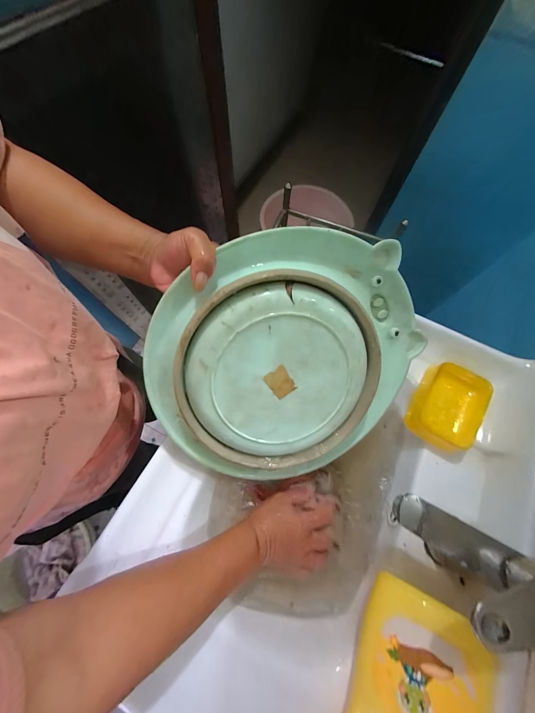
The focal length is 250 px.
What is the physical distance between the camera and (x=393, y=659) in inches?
10.27

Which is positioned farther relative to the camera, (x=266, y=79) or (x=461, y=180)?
(x=266, y=79)

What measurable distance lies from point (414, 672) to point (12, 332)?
1.527ft

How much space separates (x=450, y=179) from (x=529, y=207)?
19.4 cm

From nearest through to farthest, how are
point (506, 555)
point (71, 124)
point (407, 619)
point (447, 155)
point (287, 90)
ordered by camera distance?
point (506, 555) → point (407, 619) → point (447, 155) → point (71, 124) → point (287, 90)

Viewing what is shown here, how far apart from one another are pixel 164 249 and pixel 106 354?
13.5cm

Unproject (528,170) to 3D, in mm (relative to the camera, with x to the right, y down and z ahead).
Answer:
(556, -398, 541)

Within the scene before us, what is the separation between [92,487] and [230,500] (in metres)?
0.20

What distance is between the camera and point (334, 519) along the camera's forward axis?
0.36 m

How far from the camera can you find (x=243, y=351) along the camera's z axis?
0.923 ft

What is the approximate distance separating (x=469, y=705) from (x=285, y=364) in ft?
1.18

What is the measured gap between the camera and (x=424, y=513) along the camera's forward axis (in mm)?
256

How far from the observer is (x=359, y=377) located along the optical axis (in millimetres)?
320

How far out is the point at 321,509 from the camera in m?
0.35

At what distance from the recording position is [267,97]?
982 mm

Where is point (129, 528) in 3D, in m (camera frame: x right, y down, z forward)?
(-0.179, 0.223, 0.329)

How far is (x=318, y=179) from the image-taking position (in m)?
1.27

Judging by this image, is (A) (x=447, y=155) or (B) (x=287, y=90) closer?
(A) (x=447, y=155)

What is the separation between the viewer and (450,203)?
0.64 m

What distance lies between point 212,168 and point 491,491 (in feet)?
4.25

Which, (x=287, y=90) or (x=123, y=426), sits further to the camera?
(x=287, y=90)

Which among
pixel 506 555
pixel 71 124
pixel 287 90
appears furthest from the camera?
pixel 287 90

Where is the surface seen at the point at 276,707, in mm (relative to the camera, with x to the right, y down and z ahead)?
(10, 393, 283)
